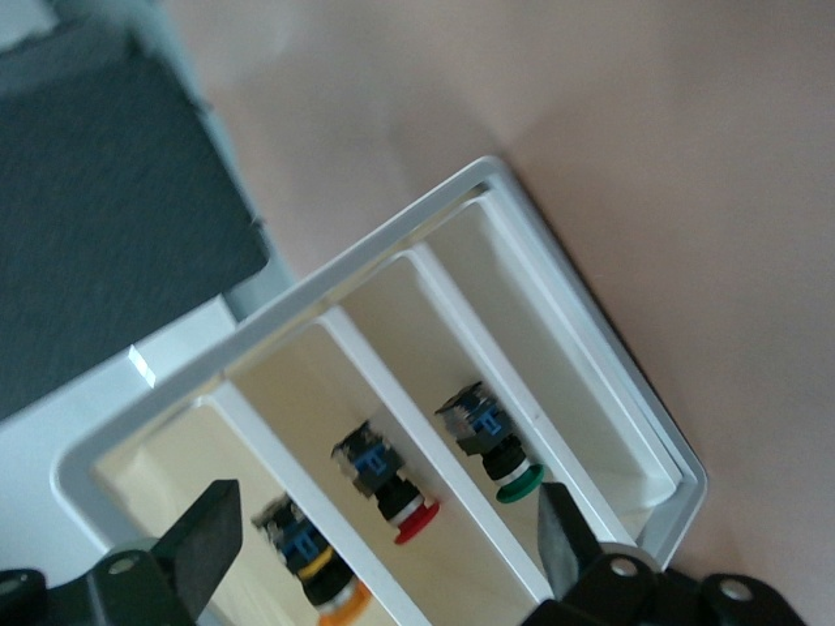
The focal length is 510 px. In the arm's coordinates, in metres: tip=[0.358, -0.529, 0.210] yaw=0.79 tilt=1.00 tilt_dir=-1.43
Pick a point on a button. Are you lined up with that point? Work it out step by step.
Button: at (320, 574)
Going straight down, the gripper lands at: (674, 212)
Gap right in the picture ≈ -0.048 m
Gap up in the picture ≈ -0.138 m
Picture right, in the arm's axes = (cos(yaw), sin(yaw)) = (cos(0.79), sin(0.79)) = (0.704, 0.710)
Picture up, in the arm's axes = (-sin(yaw), cos(yaw)) = (-0.710, 0.704)
Move = gap right × picture right + gap up × picture up = -0.048 × (0.704, 0.710) + (-0.138) × (-0.710, 0.704) = (0.064, -0.131) m
Goal = tip + move = (0.358, -0.529) + (0.064, -0.131) = (0.422, -0.660) m
Distance to move = √(0.064² + (-0.131)²) = 0.146 m
Lined up (within 0.02 m)? 0.146 ≥ 0.02, so no
